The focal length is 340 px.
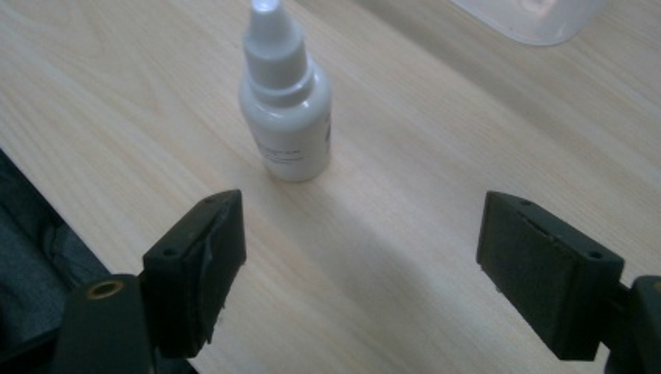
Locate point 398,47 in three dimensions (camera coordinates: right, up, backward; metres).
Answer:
(0.035, 0.072, -0.174)

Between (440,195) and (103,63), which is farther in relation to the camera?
(103,63)

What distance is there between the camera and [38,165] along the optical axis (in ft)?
0.507

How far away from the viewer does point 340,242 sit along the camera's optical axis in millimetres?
144

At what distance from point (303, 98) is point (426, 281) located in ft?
0.293

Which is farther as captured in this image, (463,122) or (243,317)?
(463,122)

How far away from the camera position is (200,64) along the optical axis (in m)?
0.171

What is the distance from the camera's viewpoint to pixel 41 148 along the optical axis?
15.7cm

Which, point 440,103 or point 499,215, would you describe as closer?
point 499,215

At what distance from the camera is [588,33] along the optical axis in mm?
177

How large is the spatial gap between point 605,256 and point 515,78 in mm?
130

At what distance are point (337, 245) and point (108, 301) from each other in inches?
3.75

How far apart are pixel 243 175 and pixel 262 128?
0.163 ft

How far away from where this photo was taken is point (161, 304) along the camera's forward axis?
2.56 inches

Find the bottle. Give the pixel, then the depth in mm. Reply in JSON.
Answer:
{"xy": [284, 117], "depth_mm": 105}

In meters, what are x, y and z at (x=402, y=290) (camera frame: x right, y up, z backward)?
(0.030, -0.043, -0.138)

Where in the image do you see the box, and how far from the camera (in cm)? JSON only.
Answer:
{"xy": [537, 17], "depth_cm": 17.9}

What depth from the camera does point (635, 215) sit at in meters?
0.148

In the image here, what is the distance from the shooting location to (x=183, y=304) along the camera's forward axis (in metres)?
0.064
